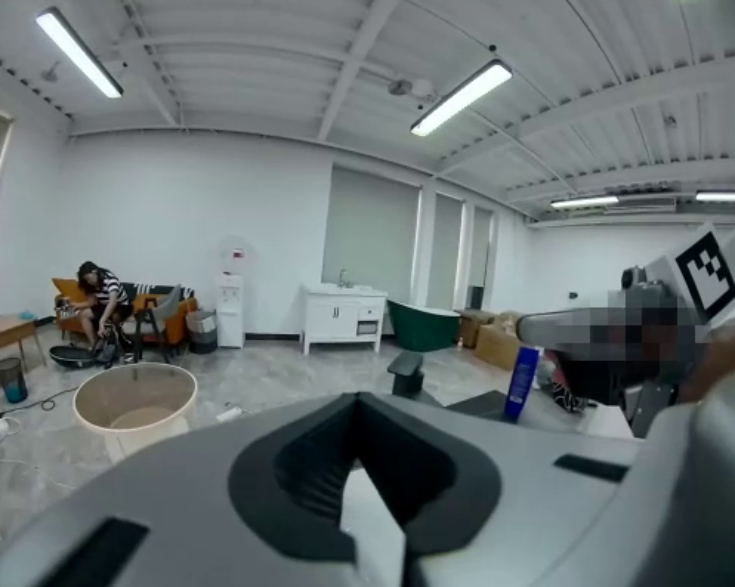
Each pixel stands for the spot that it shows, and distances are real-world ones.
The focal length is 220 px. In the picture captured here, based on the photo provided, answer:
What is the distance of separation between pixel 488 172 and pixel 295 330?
379.5 centimetres

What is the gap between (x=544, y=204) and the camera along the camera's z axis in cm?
378.3

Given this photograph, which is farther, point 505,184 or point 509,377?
point 505,184

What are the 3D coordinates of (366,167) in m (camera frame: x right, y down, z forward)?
(-0.005, -1.795, 2.919)

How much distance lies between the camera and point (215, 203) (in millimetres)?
2210

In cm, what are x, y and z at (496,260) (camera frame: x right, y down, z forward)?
(254.5, -62.9, 408.3)

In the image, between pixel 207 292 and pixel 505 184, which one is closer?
pixel 207 292

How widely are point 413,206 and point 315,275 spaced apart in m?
1.906

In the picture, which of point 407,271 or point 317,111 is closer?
point 317,111

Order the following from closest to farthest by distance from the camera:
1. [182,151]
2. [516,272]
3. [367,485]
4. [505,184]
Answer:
[367,485] → [182,151] → [505,184] → [516,272]

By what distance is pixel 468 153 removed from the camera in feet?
8.243

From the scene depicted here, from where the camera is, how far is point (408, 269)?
3.501m

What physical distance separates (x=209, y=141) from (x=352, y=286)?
8.826 ft

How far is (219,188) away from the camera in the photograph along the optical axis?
2202mm

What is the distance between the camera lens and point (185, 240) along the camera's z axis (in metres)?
2.124

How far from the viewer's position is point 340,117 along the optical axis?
2.162 meters

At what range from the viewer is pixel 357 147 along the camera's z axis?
2.574 m

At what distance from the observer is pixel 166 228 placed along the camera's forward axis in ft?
6.558

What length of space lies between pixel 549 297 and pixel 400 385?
5.360m

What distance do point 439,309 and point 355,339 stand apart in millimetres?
1673

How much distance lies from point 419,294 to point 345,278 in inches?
49.29

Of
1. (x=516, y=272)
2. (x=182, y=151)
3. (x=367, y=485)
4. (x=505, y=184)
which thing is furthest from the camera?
(x=516, y=272)

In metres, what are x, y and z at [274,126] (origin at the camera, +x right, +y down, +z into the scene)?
(-1.095, -2.014, 2.153)
